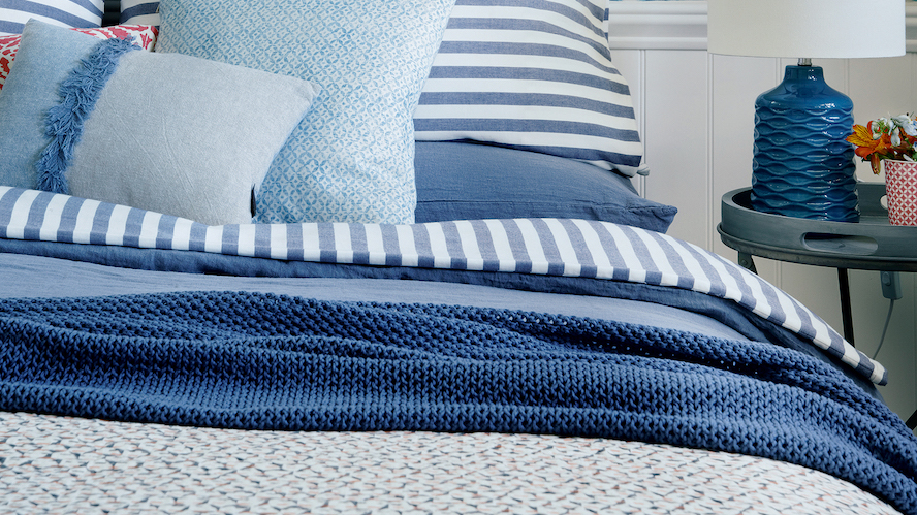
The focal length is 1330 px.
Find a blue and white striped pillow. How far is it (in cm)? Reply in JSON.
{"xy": [492, 23], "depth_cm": 197.2}
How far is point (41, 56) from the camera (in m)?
1.679
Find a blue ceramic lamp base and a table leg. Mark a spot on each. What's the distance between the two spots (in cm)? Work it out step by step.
Blue ceramic lamp base: pixel (803, 149), depth ≈ 187.8 cm
Table leg: pixel (846, 306), depth ≈ 198.1 cm
Difference across the image ≈ 25.2 cm
Depth difference = 198.1 − 187.8 = 10.3 cm
Total distance = √(difference across the image² + depth difference²) = √(25.2² + 10.3²) = 27.2 cm
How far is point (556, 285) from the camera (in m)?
1.395
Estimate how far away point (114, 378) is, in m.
1.182
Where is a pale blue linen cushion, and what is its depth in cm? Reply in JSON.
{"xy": [134, 126], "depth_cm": 157.2}
